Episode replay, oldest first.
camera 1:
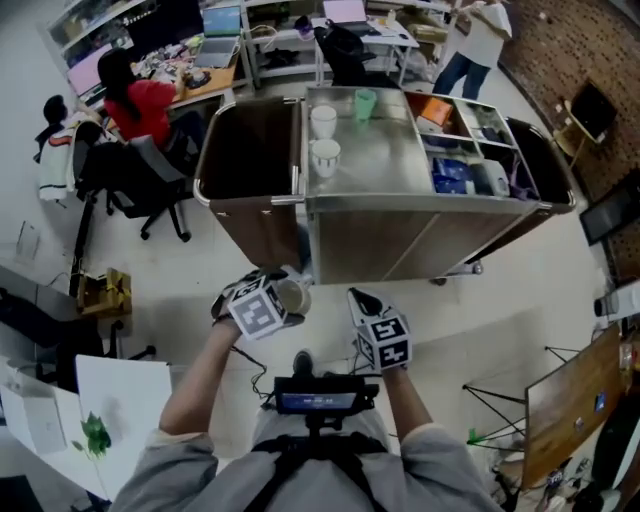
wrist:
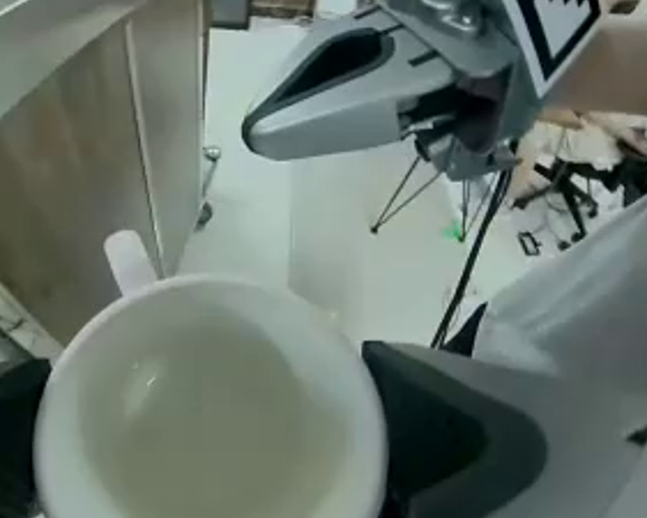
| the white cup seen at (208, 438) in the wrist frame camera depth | 9.4 cm |
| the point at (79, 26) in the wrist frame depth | 24.4 cm |
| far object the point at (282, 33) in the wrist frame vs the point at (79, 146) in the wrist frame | the point at (282, 33) in the wrist frame |
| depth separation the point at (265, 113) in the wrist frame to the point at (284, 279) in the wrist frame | 113.9 cm |
